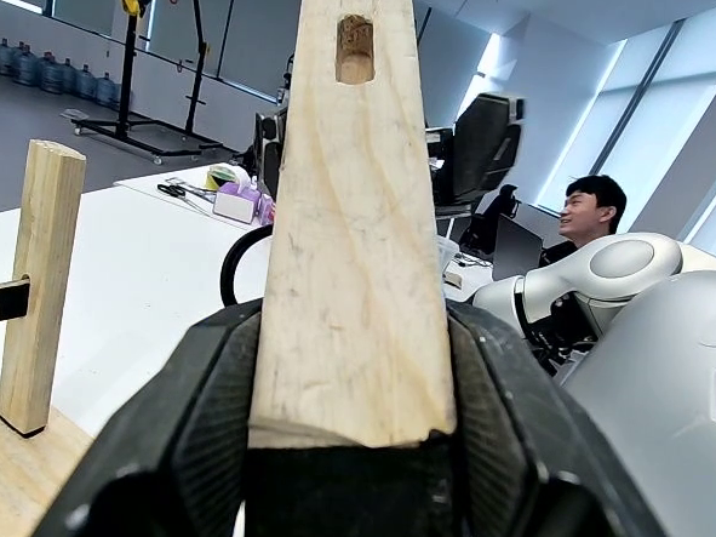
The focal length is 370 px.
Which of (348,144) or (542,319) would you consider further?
(542,319)

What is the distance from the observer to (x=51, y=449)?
0.944ft

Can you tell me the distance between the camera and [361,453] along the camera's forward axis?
0.065 m

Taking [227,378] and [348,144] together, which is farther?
[348,144]

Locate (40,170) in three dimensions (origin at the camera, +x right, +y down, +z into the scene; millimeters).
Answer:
(-213, -66, 254)

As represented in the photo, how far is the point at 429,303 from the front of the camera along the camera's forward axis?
0.076 meters

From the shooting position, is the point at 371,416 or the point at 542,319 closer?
the point at 371,416

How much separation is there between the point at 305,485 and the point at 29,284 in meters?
0.304

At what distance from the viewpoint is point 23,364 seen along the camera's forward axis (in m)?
0.279

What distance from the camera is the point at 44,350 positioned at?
11.15 inches

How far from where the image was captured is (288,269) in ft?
0.268

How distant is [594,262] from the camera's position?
29.7cm

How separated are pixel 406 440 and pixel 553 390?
0.027 m

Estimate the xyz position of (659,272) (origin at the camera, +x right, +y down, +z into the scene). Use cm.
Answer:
(21.7, 0.3, 26.0)

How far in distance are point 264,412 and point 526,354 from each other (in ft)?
0.163

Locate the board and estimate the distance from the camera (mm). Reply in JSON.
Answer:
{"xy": [353, 222], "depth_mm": 86}

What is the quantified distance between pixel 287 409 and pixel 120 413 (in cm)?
2.7

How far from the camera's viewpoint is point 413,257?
0.081 meters
